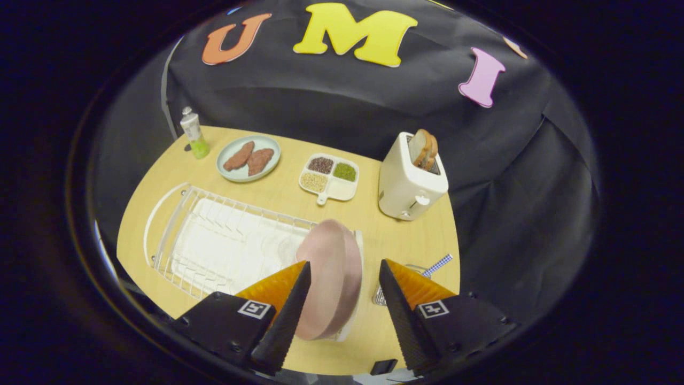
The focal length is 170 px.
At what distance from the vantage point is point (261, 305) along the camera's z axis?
6.5 centimetres

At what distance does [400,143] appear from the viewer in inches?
16.64

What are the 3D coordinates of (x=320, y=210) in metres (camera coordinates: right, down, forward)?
(-0.068, 0.040, 0.435)

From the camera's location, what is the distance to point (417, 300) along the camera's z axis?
0.259ft

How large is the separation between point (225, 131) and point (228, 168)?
28.6 cm

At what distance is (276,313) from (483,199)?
0.991 metres

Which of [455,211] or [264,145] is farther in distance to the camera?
[455,211]

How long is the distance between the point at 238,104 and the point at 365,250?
2.407 ft

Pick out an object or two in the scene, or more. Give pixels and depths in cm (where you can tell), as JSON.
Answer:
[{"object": "dish rack", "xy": [213, 240], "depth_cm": 30.2}, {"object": "plate", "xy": [331, 278]}]

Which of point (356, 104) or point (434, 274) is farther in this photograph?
point (356, 104)

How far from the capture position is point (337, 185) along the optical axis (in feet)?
1.582

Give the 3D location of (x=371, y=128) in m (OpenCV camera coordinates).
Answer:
(0.089, -0.282, 0.569)

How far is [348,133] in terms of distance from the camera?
1.961 feet

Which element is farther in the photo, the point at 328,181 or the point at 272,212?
the point at 328,181

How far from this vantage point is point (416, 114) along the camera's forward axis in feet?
1.616

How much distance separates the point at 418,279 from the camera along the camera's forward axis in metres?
0.104

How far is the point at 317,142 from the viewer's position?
25.43 inches

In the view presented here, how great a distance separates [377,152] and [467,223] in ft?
2.215
